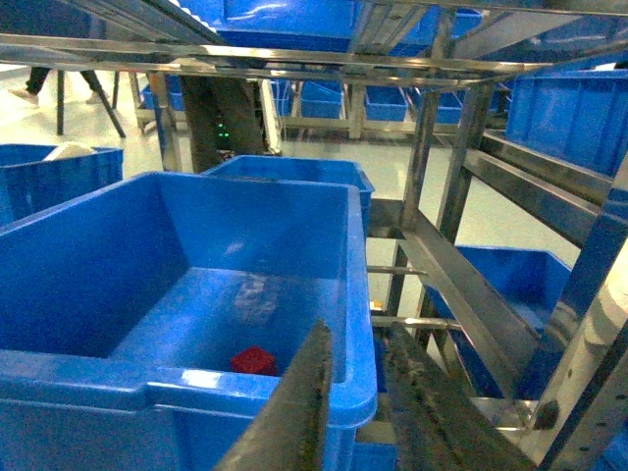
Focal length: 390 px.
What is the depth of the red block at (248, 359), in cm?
42.7
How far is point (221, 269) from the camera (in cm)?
70.1
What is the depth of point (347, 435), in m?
0.21
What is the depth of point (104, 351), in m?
0.48
